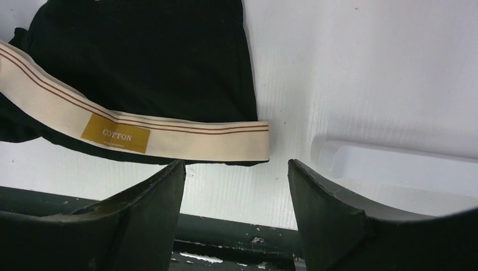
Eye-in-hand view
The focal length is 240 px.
If I rotate the picture 270 degrees clockwise, is the gripper above or below the gold label at 113,135?
Answer:
above
From the camera's view, is it false that the gold label at 113,135 is to the right of the gripper?
Answer:
yes
Which way should the gripper move sideways to back away from the underwear at 127,84, left or right, from the camera's view?
Answer:
right
Would the horizontal pixel coordinate of the centre be larger than that of the underwear at 127,84?
Answer:
yes
